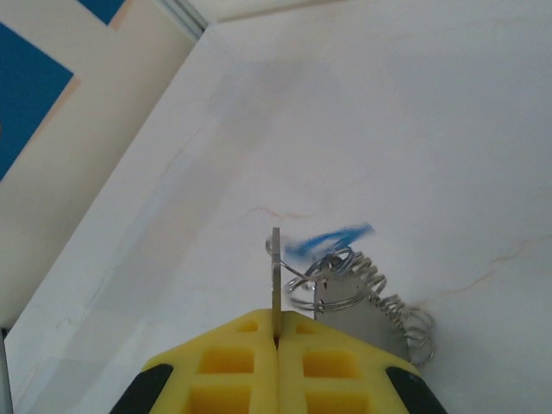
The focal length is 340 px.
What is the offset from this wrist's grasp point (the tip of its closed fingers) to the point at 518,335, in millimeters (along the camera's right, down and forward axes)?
(135, 38, 93)

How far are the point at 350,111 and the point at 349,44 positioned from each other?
0.10m

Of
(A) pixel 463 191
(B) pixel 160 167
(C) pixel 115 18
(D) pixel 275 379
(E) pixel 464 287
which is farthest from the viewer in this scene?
(C) pixel 115 18

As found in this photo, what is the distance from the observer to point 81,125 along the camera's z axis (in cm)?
64.1

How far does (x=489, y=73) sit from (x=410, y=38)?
3.87 inches

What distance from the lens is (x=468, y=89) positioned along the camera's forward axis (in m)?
0.27

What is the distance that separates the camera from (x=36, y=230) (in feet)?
2.10

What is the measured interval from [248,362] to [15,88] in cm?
69.4

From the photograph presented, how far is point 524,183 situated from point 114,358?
17.17 inches

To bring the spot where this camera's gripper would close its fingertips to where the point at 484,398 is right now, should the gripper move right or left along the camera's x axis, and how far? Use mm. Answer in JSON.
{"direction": "right", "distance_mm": 114}

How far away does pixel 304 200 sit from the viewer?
325mm

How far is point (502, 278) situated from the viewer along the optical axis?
8.01 inches

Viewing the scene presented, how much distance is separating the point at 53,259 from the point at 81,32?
17.13 inches

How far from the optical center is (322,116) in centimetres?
36.1

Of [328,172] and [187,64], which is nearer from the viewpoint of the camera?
[328,172]

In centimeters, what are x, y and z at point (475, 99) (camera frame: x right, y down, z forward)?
(15.8, -8.4, 26.4)

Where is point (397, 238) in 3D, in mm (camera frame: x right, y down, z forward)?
(92, 24, 253)

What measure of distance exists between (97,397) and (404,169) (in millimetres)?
407

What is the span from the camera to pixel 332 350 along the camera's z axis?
0.233 ft

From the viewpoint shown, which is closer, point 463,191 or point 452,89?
point 463,191

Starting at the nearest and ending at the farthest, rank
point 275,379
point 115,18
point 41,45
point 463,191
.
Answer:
point 275,379 < point 463,191 < point 41,45 < point 115,18

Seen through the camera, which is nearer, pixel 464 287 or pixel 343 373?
pixel 343 373

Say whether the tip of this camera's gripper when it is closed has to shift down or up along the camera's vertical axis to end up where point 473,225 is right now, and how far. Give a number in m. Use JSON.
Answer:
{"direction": "up", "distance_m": 0.021}

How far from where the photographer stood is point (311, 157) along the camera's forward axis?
34.4cm

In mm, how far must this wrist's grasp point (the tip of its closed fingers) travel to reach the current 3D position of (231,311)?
237

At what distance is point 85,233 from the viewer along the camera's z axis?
0.59 metres

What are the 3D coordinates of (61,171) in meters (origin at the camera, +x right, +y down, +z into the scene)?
(-0.405, -0.068, 0.640)
